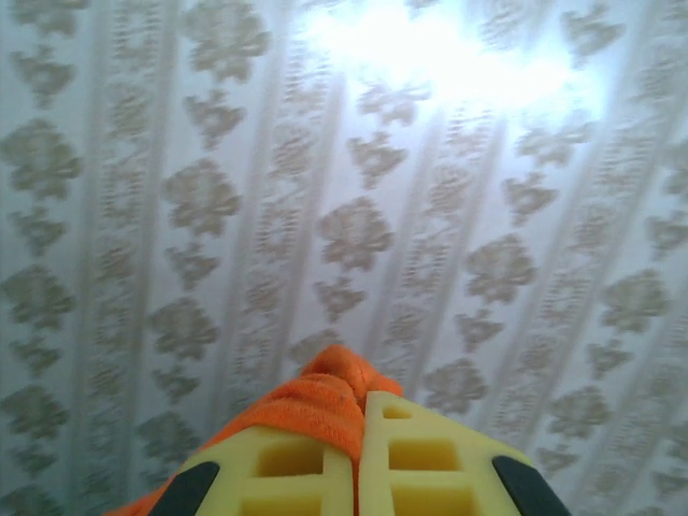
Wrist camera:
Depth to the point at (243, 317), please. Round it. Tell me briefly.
Somewhere near 16in.
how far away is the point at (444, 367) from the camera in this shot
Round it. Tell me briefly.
Somewhere near 17in.
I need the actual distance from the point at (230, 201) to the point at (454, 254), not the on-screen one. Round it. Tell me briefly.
approx 8in
